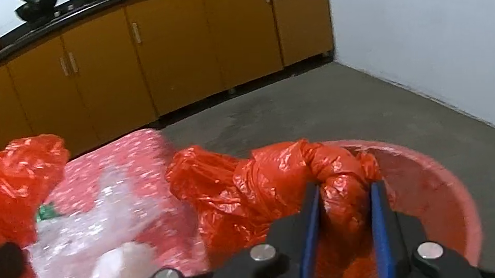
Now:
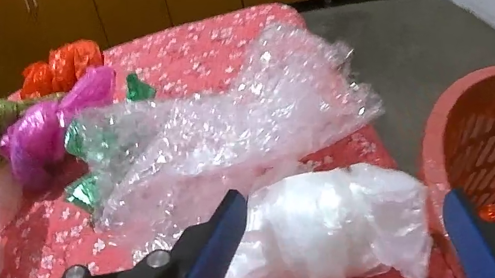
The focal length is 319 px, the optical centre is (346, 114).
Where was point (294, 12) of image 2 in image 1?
[156, 134]
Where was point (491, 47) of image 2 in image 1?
[383, 101]
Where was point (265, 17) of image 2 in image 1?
[134, 143]
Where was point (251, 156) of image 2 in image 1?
[94, 243]
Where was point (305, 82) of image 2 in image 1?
[115, 202]
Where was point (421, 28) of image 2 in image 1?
[317, 100]
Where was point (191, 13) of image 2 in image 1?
[112, 123]
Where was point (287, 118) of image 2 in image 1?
[108, 222]
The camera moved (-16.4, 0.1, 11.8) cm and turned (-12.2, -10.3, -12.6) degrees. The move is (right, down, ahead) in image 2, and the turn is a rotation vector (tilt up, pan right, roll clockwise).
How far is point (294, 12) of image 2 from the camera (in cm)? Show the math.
Same point in image 1: (156, 134)
Lens distortion: too large to triangulate
Depth ≈ 40.6 cm
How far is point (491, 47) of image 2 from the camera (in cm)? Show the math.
Same point in image 1: (383, 101)
Lens distortion: too large to triangulate
Depth ≈ 133.7 cm
